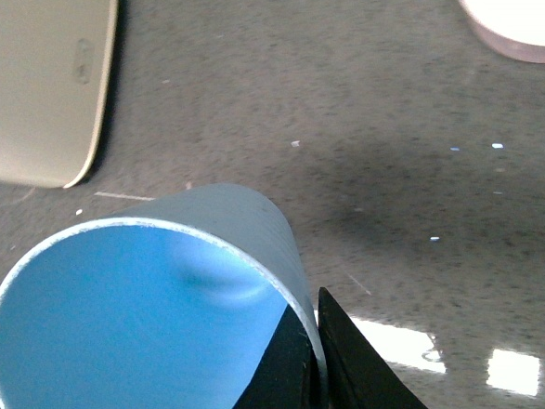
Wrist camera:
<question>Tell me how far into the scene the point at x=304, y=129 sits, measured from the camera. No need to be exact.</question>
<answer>Around 292 mm</answer>
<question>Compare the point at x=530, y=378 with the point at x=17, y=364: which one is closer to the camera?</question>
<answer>The point at x=17, y=364</answer>
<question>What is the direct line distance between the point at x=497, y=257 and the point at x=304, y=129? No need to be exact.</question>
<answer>Around 160 mm</answer>
